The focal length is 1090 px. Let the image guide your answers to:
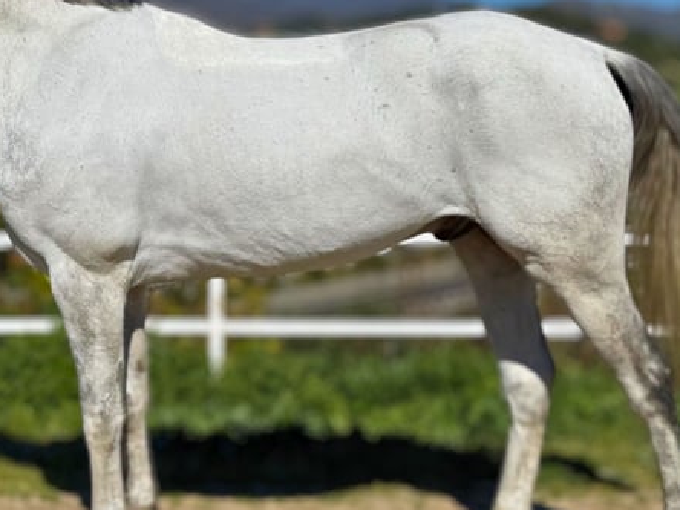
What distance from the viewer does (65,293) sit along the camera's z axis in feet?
13.6

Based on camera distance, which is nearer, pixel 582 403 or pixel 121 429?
pixel 121 429

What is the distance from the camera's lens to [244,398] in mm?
7227

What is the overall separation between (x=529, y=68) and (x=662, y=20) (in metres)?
19.3

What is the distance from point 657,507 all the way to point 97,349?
322 cm

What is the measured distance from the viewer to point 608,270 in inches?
169

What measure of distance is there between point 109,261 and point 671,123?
2.36 m

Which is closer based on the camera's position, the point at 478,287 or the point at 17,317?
the point at 478,287

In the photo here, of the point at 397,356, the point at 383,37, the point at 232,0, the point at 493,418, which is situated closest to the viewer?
the point at 383,37

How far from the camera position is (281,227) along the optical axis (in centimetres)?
420

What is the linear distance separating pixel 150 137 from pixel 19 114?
1.73 ft

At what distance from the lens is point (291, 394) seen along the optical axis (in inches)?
286

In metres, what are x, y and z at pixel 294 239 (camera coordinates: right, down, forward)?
(-0.18, -0.06, 4.22)

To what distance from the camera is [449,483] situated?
621 centimetres

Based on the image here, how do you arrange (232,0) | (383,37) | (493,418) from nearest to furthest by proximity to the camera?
(383,37) < (232,0) < (493,418)

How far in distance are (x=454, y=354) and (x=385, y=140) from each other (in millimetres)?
4201

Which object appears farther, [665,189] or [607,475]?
[607,475]

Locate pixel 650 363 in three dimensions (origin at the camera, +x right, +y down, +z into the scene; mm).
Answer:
(1220, 426, 4417)

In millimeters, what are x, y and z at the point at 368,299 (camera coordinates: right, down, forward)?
(558, 885, 21917)

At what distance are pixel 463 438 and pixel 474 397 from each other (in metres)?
0.52

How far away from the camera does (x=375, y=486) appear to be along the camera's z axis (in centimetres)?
603

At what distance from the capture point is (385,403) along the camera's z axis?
7.41 meters

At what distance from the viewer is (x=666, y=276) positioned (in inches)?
184
